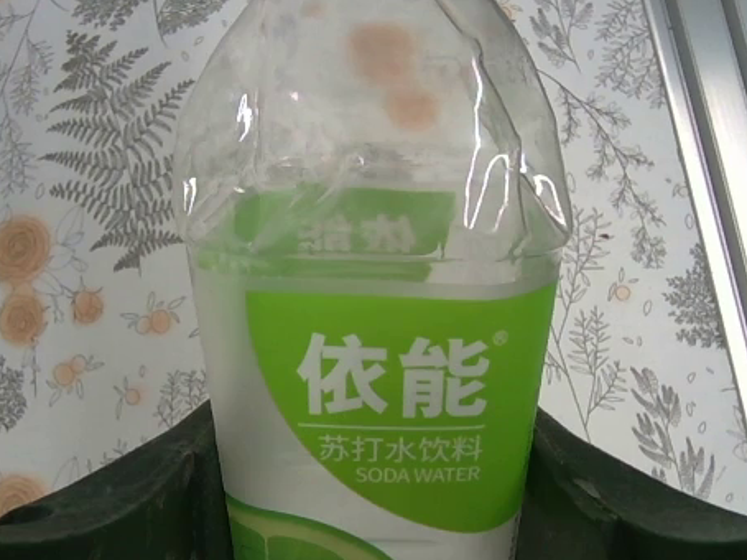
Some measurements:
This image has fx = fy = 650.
> how wide the green label at (407,394) is in centimetres?
3.8 cm
> Distance of the green label at (407,394) from the lens in centimetres?
8.9 cm
